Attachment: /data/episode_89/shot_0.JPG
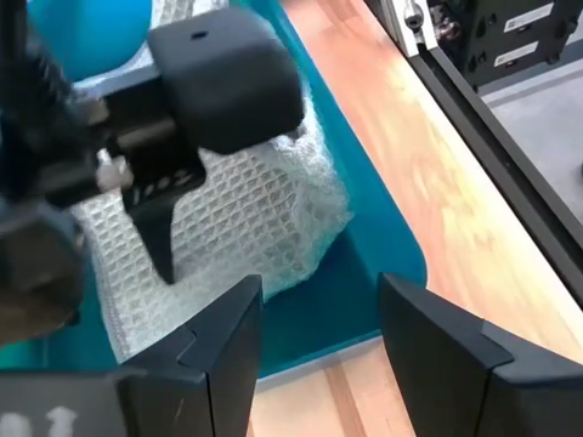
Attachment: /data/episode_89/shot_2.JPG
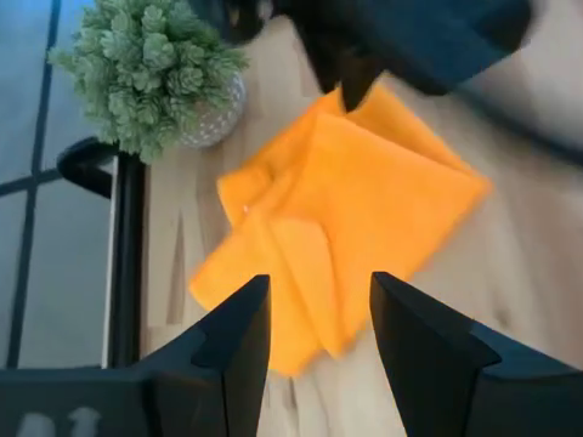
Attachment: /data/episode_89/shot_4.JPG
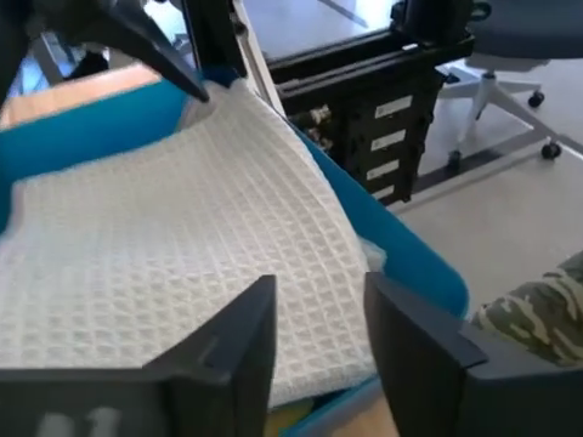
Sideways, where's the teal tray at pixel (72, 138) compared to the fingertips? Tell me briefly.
I'd say 6.2 in left.

